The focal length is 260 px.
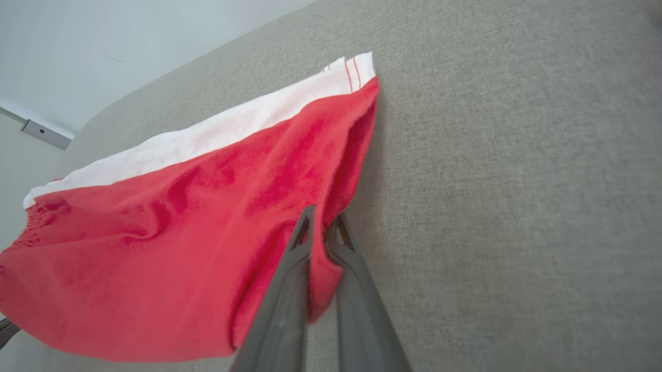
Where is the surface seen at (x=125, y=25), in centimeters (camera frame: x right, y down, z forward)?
(-39.9, -31.2, 47.3)

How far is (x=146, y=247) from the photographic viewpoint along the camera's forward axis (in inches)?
6.58

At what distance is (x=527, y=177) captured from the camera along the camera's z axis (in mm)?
104

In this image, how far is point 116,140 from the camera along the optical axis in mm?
313

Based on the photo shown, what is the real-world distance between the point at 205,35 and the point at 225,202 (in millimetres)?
478

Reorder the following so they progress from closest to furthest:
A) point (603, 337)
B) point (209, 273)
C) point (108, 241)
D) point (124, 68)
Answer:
point (603, 337) < point (209, 273) < point (108, 241) < point (124, 68)

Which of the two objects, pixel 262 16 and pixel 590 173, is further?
pixel 262 16

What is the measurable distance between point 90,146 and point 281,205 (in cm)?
38.9

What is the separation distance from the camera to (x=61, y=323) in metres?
0.163

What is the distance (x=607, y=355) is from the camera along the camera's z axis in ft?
0.253

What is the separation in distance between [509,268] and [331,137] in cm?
9.9

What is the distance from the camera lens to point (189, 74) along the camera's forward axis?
0.302 metres

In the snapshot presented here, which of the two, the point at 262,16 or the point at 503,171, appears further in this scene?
the point at 262,16

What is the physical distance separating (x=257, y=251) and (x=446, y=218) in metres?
0.090

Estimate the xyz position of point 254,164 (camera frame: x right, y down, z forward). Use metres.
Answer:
(-0.048, -0.013, 0.160)

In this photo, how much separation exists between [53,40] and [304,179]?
76.5 cm

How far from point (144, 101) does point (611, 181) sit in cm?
44.6

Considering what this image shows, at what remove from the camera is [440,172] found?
12.0cm

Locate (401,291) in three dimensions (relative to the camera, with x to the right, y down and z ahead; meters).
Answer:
(0.030, 0.045, 0.109)

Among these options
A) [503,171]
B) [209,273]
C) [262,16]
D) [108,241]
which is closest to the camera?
[503,171]

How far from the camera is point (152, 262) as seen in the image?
6.31 inches

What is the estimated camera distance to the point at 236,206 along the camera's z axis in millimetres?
149

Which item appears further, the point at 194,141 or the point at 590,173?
the point at 194,141
